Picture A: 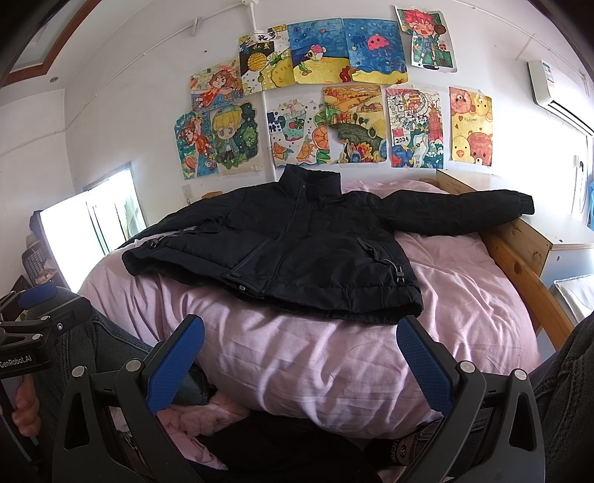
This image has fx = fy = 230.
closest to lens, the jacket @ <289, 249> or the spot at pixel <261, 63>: the jacket @ <289, 249>
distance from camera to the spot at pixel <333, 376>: 9.0 inches
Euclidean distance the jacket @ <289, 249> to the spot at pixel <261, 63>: 36.6 inches
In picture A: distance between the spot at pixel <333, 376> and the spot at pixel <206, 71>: 49.1 inches
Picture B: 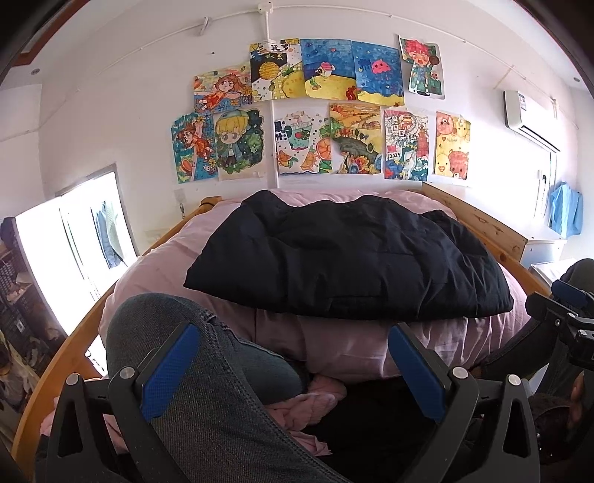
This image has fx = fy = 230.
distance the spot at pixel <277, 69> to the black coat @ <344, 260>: 40.1 inches
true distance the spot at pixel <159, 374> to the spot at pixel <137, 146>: 55.2 inches
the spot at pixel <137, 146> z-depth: 38.5 inches
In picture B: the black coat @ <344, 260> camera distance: 12.6 inches
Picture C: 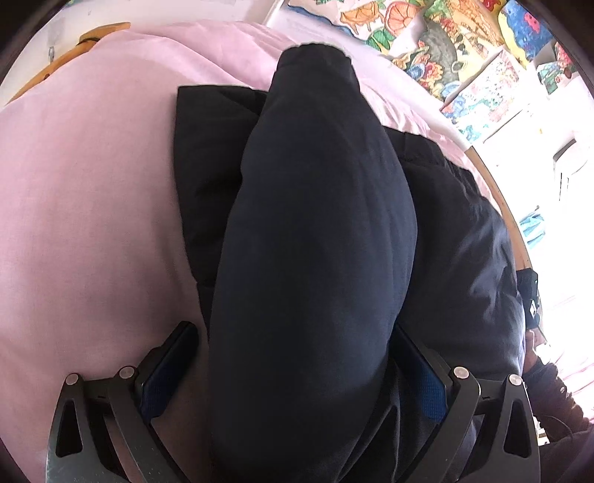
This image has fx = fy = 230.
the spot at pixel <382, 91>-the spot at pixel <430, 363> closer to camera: the spot at pixel <430, 363>
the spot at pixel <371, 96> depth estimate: 12.1 inches
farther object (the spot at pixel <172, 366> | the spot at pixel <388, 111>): the spot at pixel <388, 111>
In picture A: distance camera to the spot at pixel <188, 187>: 45.8 inches
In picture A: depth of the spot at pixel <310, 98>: 32.9 inches
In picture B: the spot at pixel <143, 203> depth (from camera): 45.5 inches
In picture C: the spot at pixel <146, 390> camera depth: 2.2 inches
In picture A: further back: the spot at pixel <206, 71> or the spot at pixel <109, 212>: the spot at pixel <109, 212>
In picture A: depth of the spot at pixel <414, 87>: 27.9 inches
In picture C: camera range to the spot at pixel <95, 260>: 2.7 inches
